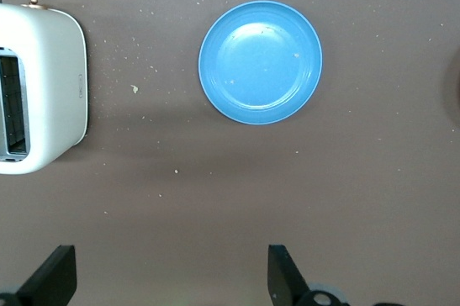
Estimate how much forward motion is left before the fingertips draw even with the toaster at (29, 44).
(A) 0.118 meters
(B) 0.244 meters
(B)
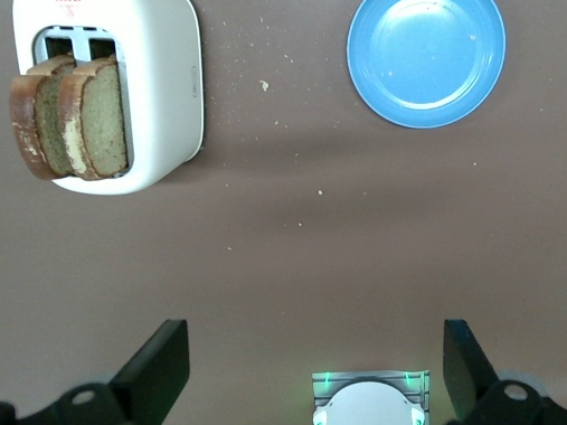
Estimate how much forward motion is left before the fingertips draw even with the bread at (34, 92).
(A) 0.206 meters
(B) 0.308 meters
(A)
